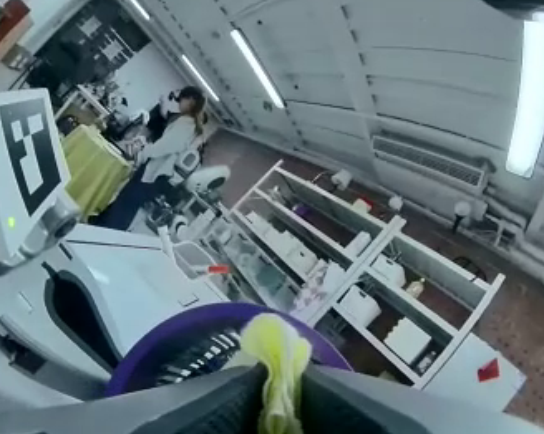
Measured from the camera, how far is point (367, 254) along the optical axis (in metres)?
2.08

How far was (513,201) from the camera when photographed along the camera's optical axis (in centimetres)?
185.4

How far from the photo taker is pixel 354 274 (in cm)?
204.2

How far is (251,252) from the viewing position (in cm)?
275.4

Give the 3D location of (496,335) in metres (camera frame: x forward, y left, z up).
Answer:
(1.624, -2.053, -1.041)

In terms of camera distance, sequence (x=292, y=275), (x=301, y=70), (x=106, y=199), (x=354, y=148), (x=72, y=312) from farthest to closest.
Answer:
(x=354, y=148), (x=301, y=70), (x=292, y=275), (x=106, y=199), (x=72, y=312)

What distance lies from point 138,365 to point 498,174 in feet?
9.31

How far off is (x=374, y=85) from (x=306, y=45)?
0.96m

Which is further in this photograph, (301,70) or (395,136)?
(301,70)

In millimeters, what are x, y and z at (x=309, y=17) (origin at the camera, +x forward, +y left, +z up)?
(2262, -361, 2103)

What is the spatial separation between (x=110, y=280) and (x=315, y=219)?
10.393 feet

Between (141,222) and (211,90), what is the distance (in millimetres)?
3374

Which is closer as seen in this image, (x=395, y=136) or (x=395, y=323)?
(x=395, y=323)

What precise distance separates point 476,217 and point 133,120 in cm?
607.5

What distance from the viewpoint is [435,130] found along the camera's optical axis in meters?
2.12

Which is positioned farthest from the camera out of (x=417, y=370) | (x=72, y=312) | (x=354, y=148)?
(x=354, y=148)

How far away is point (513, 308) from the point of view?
1.66 metres

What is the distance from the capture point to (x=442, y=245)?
2391 millimetres

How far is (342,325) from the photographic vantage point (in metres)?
2.36

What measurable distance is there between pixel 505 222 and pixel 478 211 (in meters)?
0.27

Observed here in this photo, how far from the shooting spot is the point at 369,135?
9.243ft

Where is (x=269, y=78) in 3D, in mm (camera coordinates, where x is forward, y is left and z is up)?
(3126, 45, 1834)

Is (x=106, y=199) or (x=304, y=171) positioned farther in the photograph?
(x=304, y=171)
